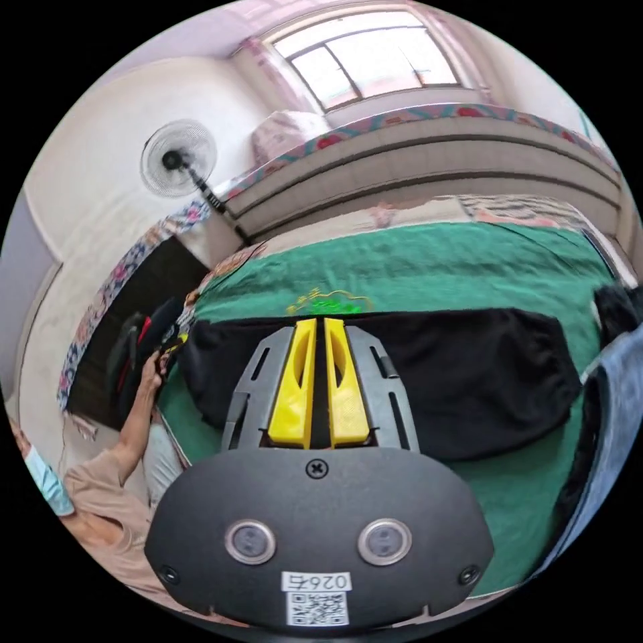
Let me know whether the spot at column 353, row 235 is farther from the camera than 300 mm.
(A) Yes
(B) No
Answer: A
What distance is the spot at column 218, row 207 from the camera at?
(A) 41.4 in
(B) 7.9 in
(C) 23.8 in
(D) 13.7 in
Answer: A
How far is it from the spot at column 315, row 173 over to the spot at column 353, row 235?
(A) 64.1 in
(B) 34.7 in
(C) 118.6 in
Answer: B
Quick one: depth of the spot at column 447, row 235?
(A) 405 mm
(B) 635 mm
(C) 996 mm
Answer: A
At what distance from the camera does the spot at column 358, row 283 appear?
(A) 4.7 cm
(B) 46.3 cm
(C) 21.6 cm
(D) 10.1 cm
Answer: B
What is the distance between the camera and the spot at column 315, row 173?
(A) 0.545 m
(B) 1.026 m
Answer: B
